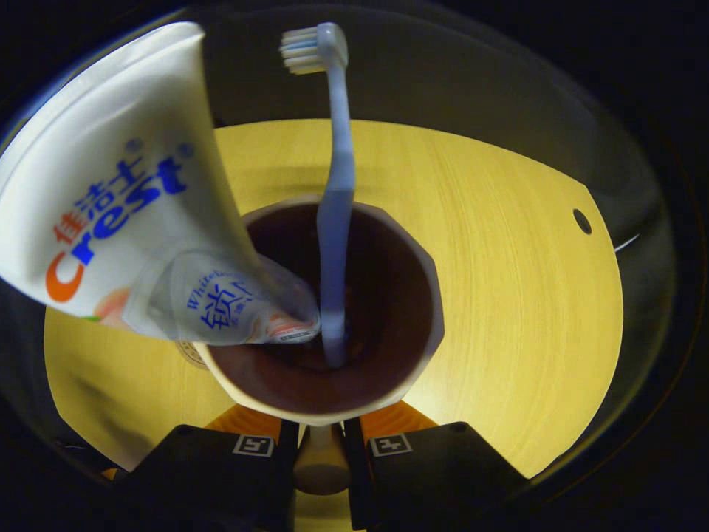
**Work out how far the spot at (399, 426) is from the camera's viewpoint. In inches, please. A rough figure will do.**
3in

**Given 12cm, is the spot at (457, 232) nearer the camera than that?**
no

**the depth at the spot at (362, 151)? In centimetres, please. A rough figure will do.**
28cm

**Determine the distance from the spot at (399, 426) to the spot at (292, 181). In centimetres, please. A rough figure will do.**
27cm

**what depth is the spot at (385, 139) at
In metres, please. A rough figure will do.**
0.29m

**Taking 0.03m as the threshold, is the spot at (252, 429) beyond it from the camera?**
yes

